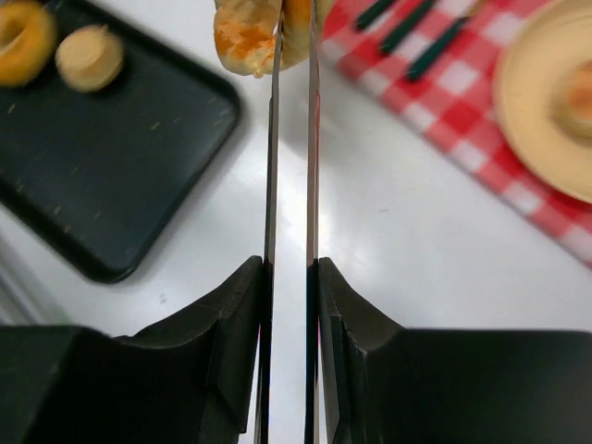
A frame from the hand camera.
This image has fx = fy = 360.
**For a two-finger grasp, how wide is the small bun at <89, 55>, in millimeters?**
72 millimeters

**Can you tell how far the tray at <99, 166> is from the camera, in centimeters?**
39.1 centimeters

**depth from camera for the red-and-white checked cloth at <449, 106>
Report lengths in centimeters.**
33.2 centimeters

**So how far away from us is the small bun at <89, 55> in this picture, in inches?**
14.8 inches

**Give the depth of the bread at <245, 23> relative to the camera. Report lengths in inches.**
9.9 inches

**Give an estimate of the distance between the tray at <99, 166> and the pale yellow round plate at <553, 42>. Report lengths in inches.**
18.2 inches

